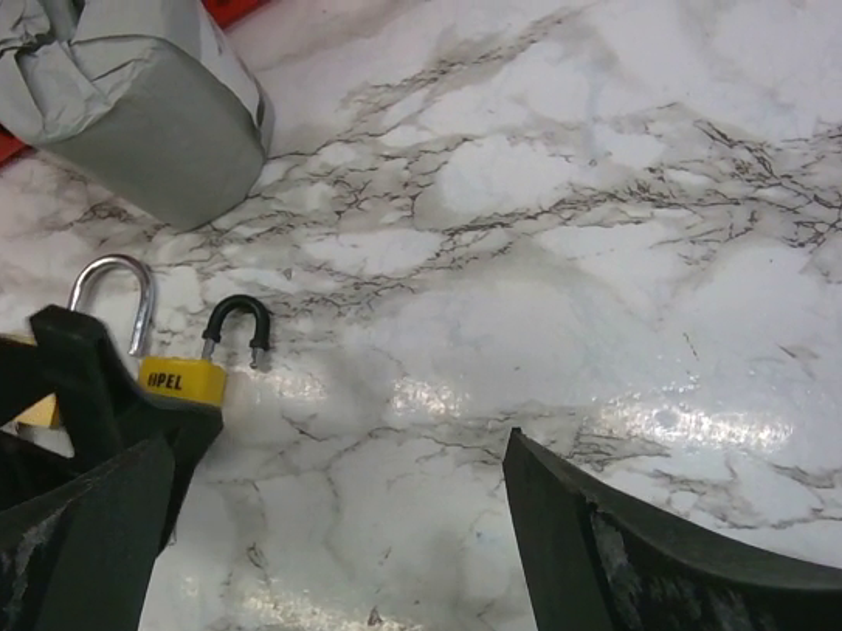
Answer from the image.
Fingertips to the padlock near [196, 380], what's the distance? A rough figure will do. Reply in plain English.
The distance from the fingertips to the padlock near [196, 380] is 18 centimetres.

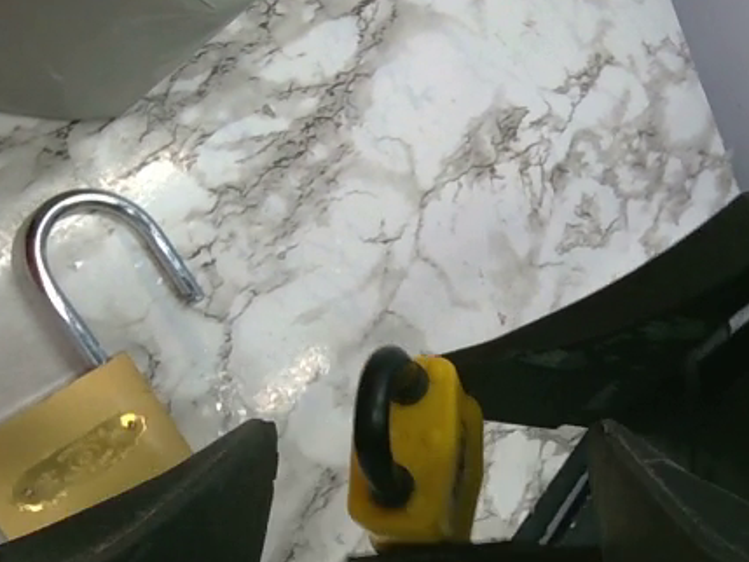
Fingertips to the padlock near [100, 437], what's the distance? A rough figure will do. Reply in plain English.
The distance from the fingertips to the padlock near [100, 437] is 16 centimetres.

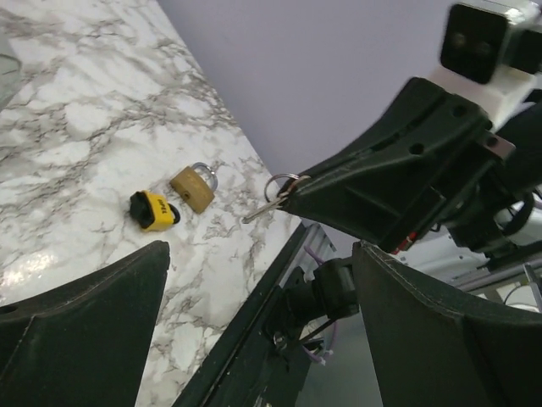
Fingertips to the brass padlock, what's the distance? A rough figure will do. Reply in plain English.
The distance from the fingertips to the brass padlock is 37 centimetres.

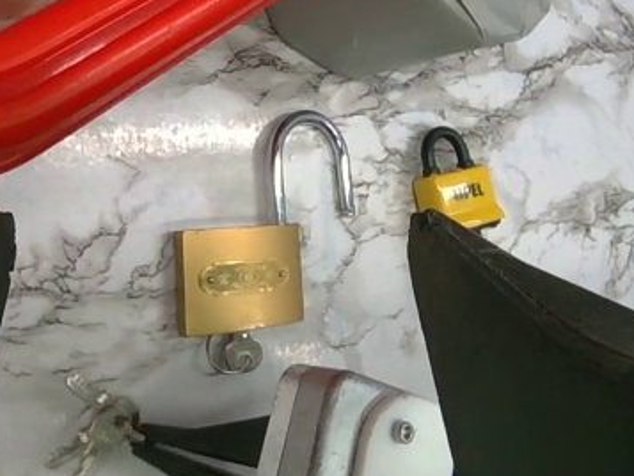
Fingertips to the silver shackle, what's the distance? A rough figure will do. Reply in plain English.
The distance from the fingertips to the silver shackle is 24 centimetres.

